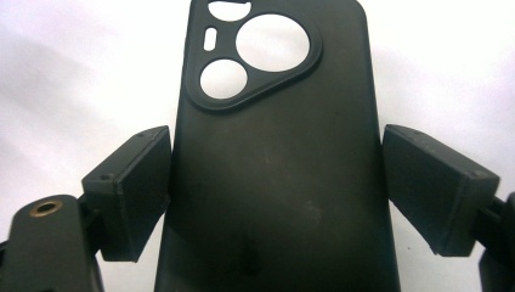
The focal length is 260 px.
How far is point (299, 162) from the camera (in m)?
0.089
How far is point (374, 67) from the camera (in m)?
0.166
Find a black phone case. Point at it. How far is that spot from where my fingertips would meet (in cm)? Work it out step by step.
Where the fingertips would meet: at (277, 166), depth ≈ 11.2 cm
Black phone case: at (277, 225), depth ≈ 8.4 cm
Forward = object depth − fingertip depth = 8.4 − 11.2 = -2.8 cm
Right of the fingertips ≈ -0.2 cm
Down from the fingertips ≈ 1.7 cm
Total distance = √(forward² + right² + down²) = √((-2.8)² + (-0.2)² + 1.7²) = 3.3 cm
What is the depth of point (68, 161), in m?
0.184
